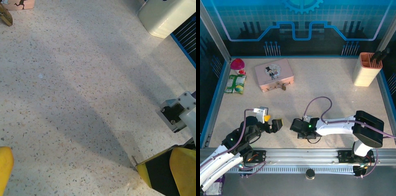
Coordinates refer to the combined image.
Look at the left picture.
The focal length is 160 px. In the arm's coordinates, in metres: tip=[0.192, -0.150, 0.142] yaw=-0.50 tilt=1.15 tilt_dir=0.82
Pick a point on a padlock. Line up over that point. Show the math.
Padlock: at (3, 14)
Where the gripper would land: (37, 181)
Offset right in the picture ≈ -0.111 m
Offset up in the picture ≈ 0.241 m
Picture right, in the arm's axes = (cos(yaw), sin(yaw)) = (cos(-0.50), sin(-0.50)) = (0.878, -0.479)
Picture up, in the arm's axes = (-sin(yaw), cos(yaw)) = (0.479, 0.878)
Move = offset right × picture right + offset up × picture up = -0.111 × (0.878, -0.479) + 0.241 × (0.479, 0.878) = (0.018, 0.265) m
Goal = tip + move = (0.192, -0.150) + (0.018, 0.265) = (0.210, 0.115) m
Distance to move = √(0.018² + 0.265²) = 0.266 m
Already lined up (within 0.02 m)? 0.266 ≥ 0.02, so no
